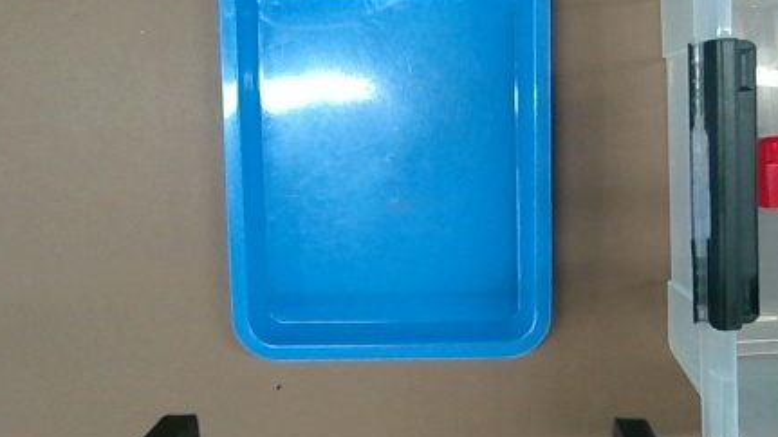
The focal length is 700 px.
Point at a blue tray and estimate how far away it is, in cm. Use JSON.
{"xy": [390, 147], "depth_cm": 59.4}
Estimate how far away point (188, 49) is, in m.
0.585
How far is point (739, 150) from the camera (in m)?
0.429
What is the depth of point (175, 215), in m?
0.598
